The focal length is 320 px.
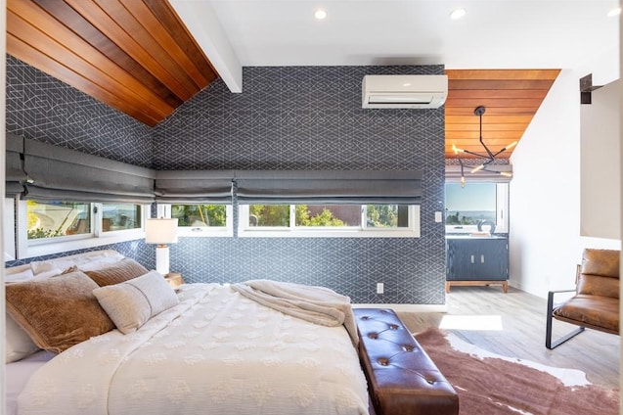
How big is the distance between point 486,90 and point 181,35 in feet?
11.6

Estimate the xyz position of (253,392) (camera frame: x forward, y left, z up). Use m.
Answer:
(1.37, 0.25, -0.81)

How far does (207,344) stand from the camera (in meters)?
1.62

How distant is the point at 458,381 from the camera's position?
7.31 feet

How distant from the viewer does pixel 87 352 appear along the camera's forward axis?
1.49m

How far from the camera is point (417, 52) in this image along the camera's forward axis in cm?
334

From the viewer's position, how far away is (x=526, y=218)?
15.0ft

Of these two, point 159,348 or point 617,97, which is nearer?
point 617,97

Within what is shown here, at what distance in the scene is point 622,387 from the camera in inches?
14.5

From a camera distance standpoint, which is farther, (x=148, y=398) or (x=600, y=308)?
(x=600, y=308)

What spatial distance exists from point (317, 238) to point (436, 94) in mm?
2049

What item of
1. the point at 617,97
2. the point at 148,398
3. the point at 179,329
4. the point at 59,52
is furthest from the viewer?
the point at 59,52

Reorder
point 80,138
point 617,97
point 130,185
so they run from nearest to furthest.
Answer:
point 617,97 → point 80,138 → point 130,185

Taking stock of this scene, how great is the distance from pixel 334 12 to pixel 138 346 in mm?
2772

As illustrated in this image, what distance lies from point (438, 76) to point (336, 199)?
5.54 feet

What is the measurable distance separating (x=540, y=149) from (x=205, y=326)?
15.3ft

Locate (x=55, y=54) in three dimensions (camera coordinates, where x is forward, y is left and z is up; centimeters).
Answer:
(222, 181, 108)

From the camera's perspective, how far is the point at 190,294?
246 cm

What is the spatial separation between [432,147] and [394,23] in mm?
1447

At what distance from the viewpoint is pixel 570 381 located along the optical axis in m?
2.22

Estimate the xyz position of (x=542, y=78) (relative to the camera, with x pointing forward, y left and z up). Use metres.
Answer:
(3.90, -2.86, 1.60)

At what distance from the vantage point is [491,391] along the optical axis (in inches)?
83.0

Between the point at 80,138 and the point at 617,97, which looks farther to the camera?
the point at 80,138
